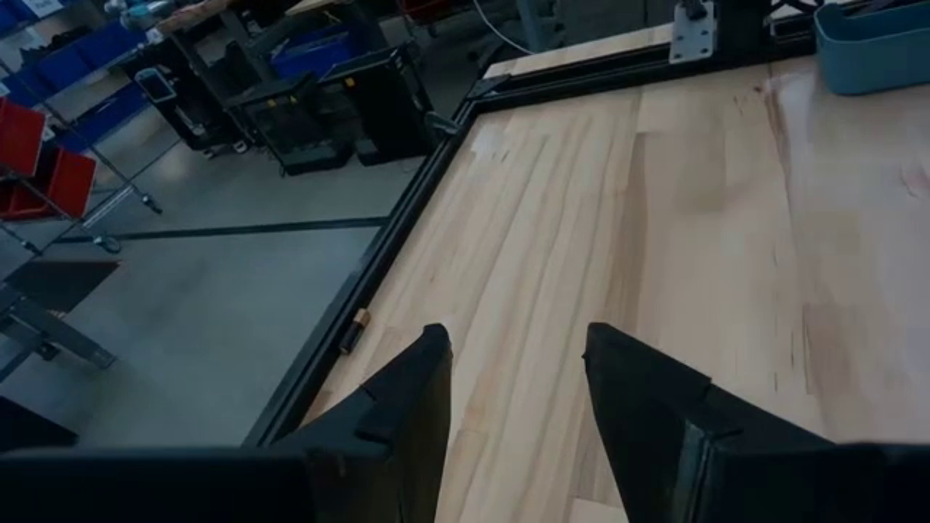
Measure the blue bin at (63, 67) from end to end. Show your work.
Physical size ≈ 35.2 cm
Edges: (44, 79), (80, 58)
Size in the image = √((80 - 44)² + (79 - 58)²) = 42 px
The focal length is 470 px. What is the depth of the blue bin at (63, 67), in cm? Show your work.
Depth = focal length × physical size / size in the image = 470 × 35.2 / 42 = 393.9 cm
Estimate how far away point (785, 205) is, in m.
0.399
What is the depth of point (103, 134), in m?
4.329
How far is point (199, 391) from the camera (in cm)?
184.9
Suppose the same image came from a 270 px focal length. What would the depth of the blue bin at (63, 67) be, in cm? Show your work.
Depth = focal length × physical size / size in the image = 270 × 35.2 / 42 = 226.3 cm
